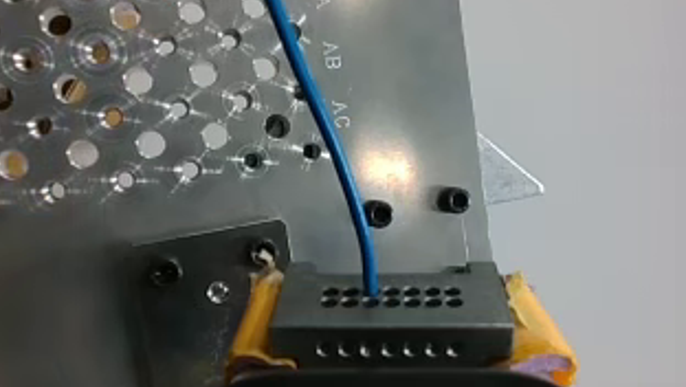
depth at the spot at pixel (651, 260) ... 12.1 inches.
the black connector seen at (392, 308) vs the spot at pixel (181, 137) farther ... The spot at pixel (181, 137).
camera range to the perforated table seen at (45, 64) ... 8.1 inches.
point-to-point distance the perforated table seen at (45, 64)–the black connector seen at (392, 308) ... 5.9 inches.
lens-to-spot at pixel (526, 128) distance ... 11.3 inches.
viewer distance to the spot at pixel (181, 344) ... 8.5 inches.
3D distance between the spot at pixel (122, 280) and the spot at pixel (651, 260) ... 9.3 inches.
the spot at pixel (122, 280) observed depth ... 8.5 inches.
